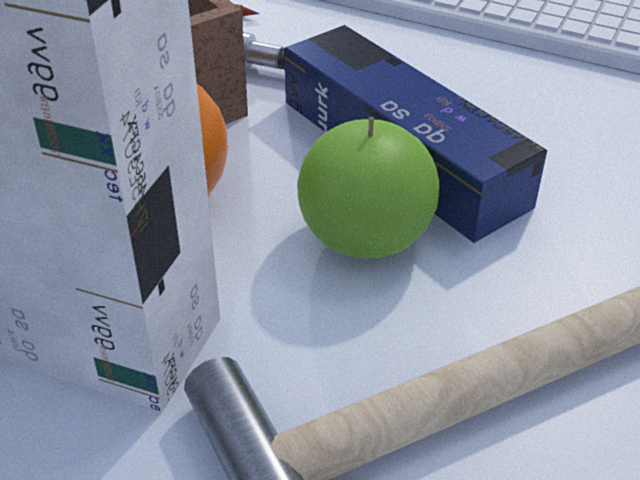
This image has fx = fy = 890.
Between pixel [410, 22] and the box at [446, 123], the one closer to the camera is the box at [446, 123].
Of the two, pixel [121, 208] and pixel [320, 143], the one nearest the camera is pixel [121, 208].
Looking through the camera, pixel [16, 265] is about 37 cm away.
Pixel [568, 50] has a depth from the camera of 63 cm.
The range from the camera to pixel [506, 6] is 65 cm.
Pixel [432, 129] appears at a camera distance of 49 cm.
Taking depth into account, the box at [446, 123] and pixel [432, 129] are 1 cm apart.
